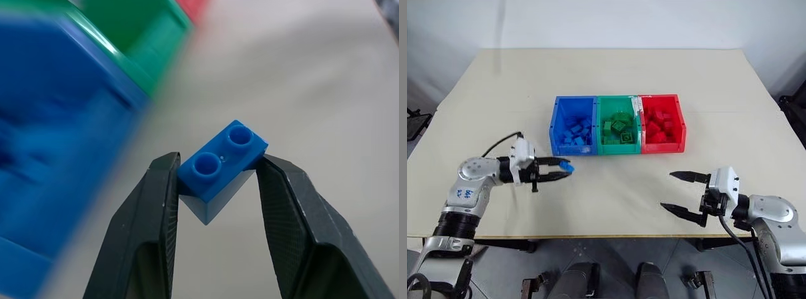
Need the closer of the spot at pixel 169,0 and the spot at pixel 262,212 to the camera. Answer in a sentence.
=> Comparing the spot at pixel 169,0 with the spot at pixel 262,212, the nearer to the camera is the spot at pixel 262,212.
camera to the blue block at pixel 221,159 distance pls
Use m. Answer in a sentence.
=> Measured from the camera, the blue block at pixel 221,159 is 0.093 meters away.
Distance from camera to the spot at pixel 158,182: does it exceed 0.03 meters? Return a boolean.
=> True
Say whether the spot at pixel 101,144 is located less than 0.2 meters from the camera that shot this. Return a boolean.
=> True
